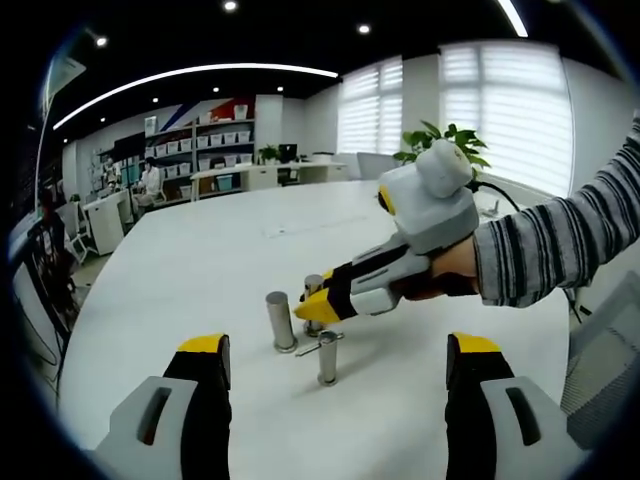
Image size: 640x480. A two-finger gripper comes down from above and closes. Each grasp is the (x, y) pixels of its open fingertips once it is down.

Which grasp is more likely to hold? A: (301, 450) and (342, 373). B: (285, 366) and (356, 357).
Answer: B

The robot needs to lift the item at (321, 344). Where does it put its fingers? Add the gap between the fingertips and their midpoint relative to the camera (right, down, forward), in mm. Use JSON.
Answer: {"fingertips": [[316, 340], [328, 383]], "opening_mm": 44, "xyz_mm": [-8, 92, 149]}

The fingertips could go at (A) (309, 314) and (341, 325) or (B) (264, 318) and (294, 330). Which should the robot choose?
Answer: B

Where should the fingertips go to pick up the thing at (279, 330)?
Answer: [[253, 317], [312, 327]]

